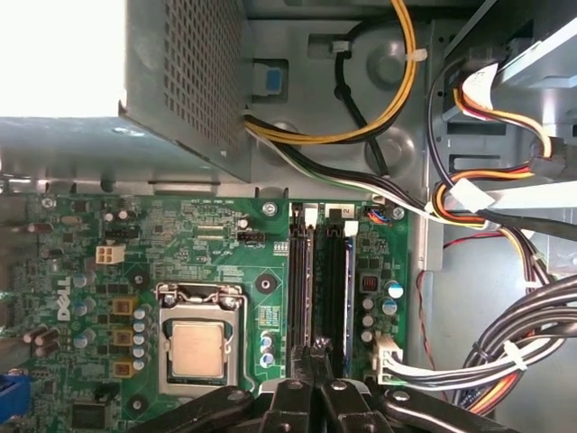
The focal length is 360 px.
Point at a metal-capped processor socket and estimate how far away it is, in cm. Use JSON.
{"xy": [198, 346], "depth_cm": 20.2}
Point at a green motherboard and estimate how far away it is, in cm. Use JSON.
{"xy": [207, 234], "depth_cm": 20.7}
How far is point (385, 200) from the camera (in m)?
0.198
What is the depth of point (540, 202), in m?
0.108
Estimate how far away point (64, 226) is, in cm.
21.1
